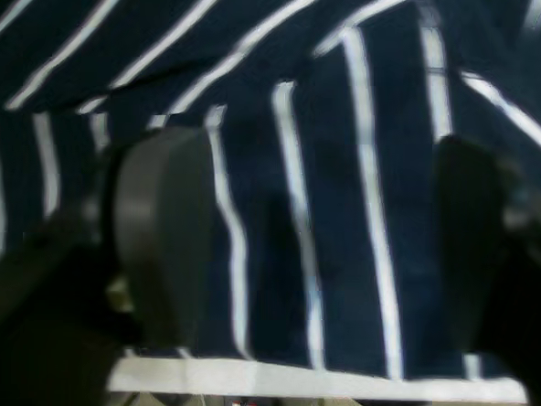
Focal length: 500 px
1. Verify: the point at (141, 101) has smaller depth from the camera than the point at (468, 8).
no
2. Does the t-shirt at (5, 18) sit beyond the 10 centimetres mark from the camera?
yes
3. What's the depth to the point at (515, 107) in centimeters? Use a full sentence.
From the look of it, the point at (515, 107) is 16.5 centimetres from the camera.
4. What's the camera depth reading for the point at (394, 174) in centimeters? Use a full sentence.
Along the camera's viewing axis, the point at (394, 174) is 17.7 centimetres out.
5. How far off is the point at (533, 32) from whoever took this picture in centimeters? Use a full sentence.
The range from the camera to the point at (533, 32) is 16.3 centimetres.
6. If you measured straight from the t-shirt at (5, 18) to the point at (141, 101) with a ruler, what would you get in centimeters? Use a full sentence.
The Euclidean distance from the t-shirt at (5, 18) to the point at (141, 101) measures 6.6 centimetres.
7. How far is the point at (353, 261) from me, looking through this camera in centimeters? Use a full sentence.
The range from the camera to the point at (353, 261) is 18.5 centimetres.
